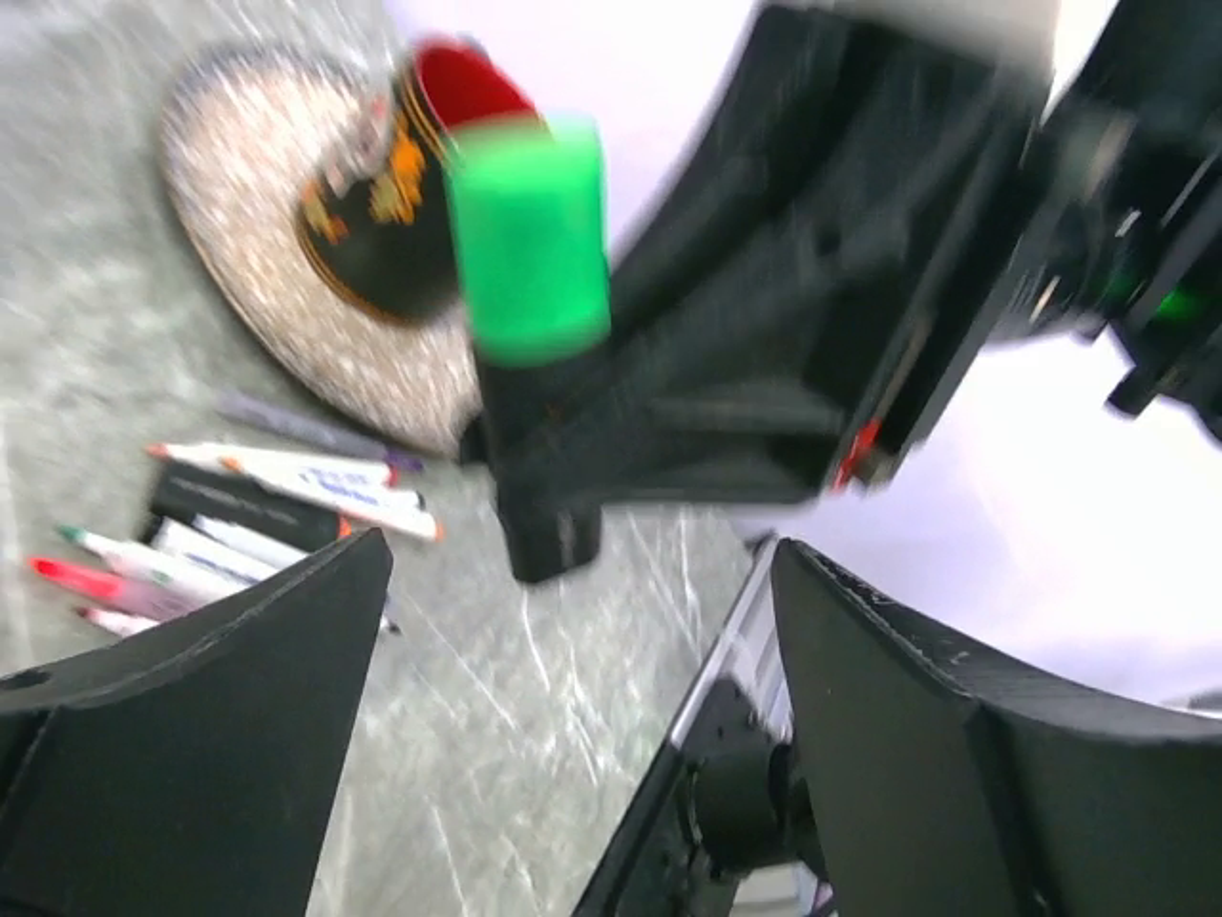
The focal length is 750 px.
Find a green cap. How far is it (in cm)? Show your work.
Location: (524, 180)
Edges: (455, 246), (602, 239)
Span in the image = √((602 − 455)² + (246 − 239)²) = 147 px
Actual span ≈ 2.5 cm
Depth = focal length × actual span / span in the image = 750 × 2.5 / 147 = 12.8 cm
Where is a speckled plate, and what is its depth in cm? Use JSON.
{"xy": [256, 113], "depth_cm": 40.7}
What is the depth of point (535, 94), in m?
0.612
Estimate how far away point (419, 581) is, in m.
0.362
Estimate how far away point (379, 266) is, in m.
0.378
